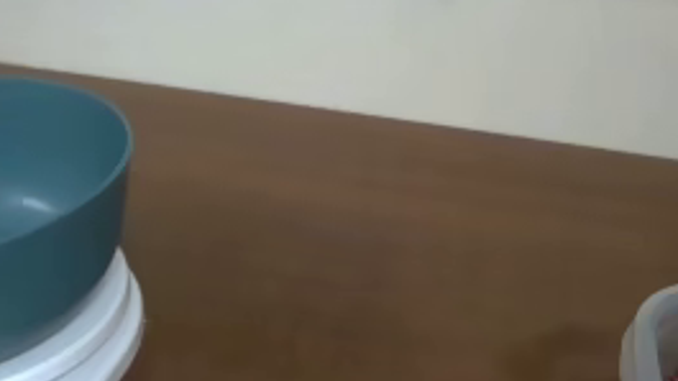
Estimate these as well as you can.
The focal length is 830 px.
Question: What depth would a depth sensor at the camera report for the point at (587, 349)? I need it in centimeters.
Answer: 40.2

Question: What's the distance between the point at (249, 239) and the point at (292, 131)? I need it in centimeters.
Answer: 15.5

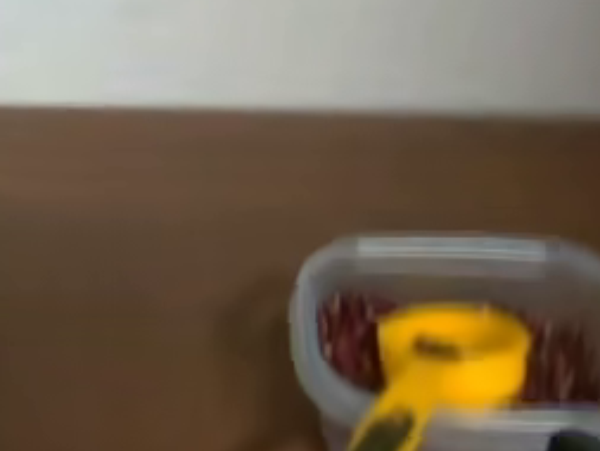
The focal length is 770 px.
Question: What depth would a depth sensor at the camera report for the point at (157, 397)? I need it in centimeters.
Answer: 40.9

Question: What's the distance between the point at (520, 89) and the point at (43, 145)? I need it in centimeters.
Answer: 40.6

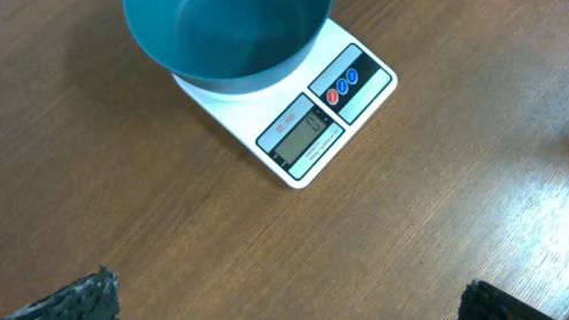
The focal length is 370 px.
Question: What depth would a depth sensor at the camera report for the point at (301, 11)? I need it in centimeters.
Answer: 35.4

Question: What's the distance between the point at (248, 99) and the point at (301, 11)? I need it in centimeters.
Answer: 9.8

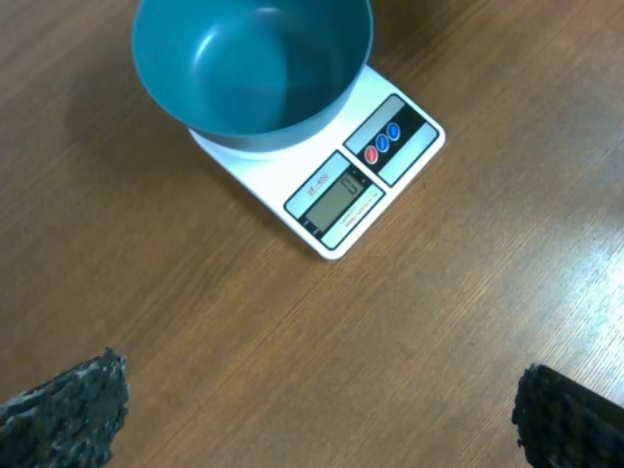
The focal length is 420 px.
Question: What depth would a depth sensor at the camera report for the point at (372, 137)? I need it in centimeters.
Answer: 35.8

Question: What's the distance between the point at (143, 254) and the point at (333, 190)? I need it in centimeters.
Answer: 17.0

